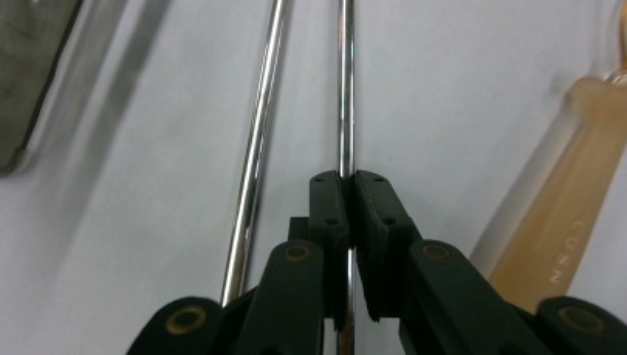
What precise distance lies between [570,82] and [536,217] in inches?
1.79

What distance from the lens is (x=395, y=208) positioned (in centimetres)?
7.7

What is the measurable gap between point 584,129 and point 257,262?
0.365ft

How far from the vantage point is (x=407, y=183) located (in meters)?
0.110

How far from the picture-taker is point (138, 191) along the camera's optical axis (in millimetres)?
113

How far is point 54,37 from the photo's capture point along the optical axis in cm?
10.3

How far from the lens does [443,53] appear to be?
0.107 meters

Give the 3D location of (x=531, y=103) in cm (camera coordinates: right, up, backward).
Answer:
(7.1, 2.4, -10.7)

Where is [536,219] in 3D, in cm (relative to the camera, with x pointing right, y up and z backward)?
(7.0, -1.3, -10.3)

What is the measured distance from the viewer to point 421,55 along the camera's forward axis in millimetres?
107

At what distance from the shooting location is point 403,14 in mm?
107

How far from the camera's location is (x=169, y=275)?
115 mm

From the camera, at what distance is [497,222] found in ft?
0.360

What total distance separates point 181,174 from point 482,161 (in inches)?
3.91

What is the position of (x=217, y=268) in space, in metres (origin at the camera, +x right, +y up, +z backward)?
(-0.032, -0.031, -0.114)

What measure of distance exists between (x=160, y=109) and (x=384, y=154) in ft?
0.248

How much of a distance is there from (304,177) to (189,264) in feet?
0.160

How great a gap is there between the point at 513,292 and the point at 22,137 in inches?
6.51
